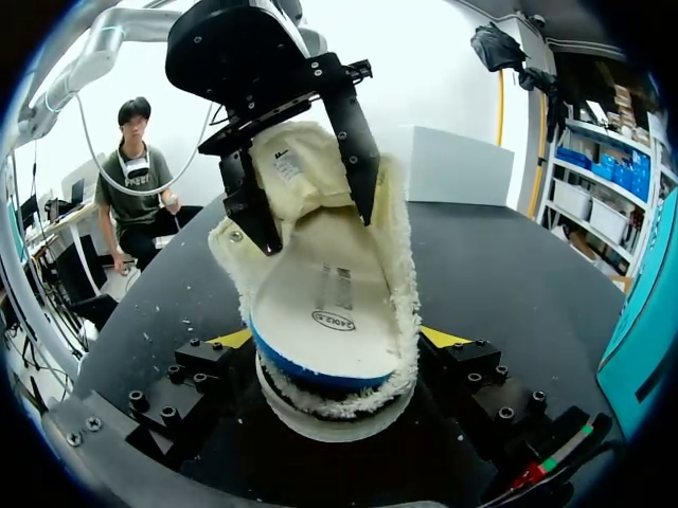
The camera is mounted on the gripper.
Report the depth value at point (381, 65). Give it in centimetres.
From where the picture was taken, point (381, 65) is about 114.9 cm away.
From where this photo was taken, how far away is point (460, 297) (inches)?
In this image, the depth of point (460, 297) is roughly 6.4 in.
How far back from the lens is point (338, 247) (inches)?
The estimated depth of point (338, 247) from the camera is 5.5 in.
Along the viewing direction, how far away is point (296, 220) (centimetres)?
The depth of point (296, 220) is 15.2 cm.
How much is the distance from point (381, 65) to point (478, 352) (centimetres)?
Point (381, 65) and point (478, 352) sit about 174.8 cm from each other.
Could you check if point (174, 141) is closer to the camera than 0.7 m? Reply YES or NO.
NO
